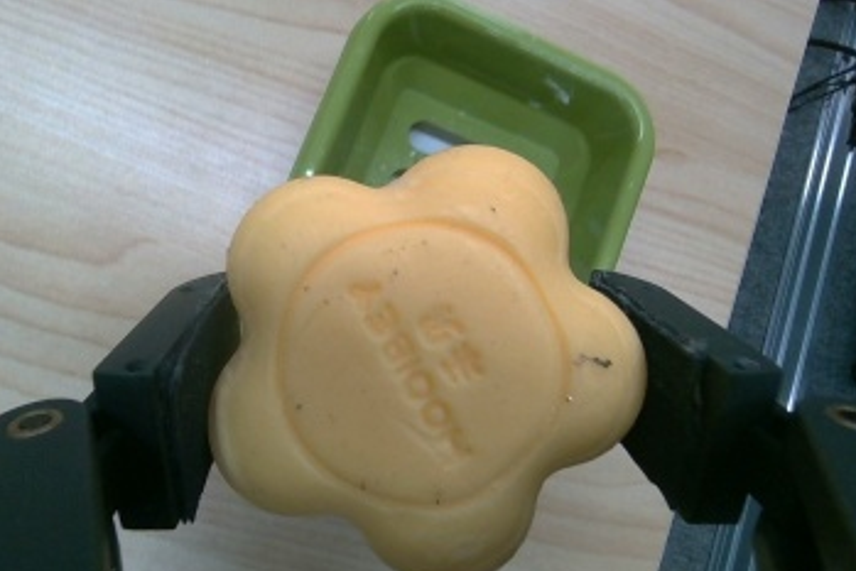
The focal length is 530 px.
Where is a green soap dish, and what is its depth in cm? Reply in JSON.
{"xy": [450, 79], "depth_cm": 16.9}
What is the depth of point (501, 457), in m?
0.067
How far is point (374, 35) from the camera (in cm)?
14.1
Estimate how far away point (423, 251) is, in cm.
6.4
